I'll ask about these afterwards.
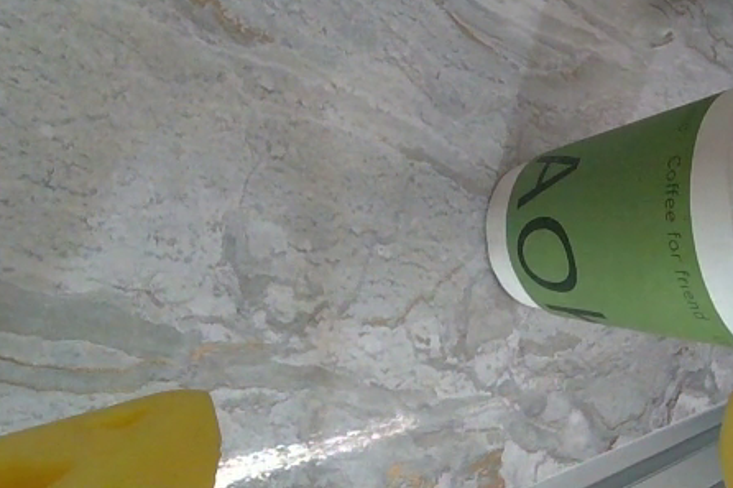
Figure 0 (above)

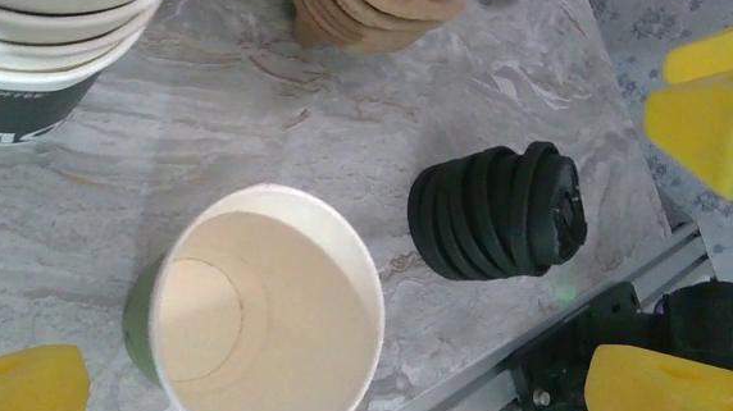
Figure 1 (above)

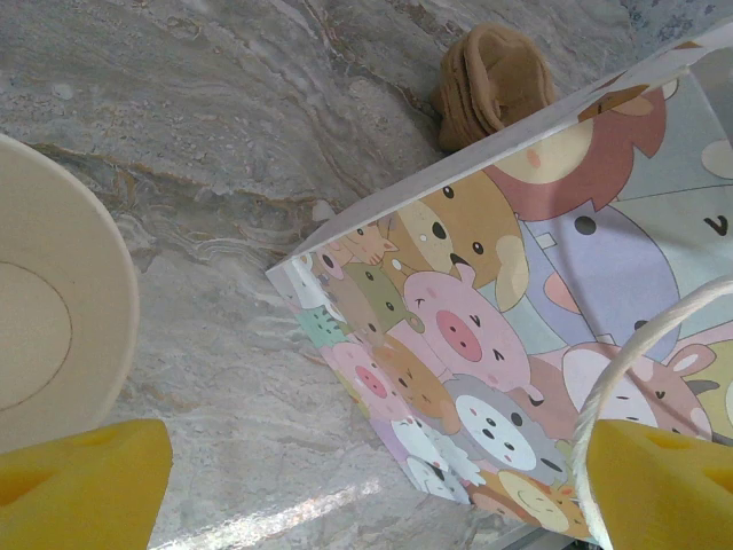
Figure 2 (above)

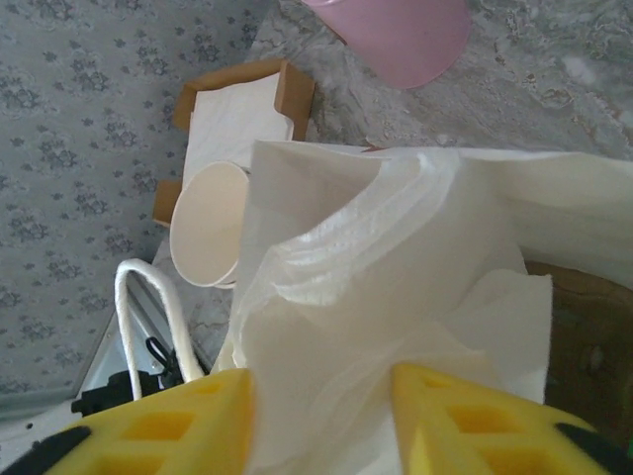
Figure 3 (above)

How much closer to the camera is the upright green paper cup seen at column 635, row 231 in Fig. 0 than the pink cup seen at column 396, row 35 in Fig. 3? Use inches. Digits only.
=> 5.4
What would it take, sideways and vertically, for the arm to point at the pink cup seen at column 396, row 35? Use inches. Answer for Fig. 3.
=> right 2.6 / up 3.5
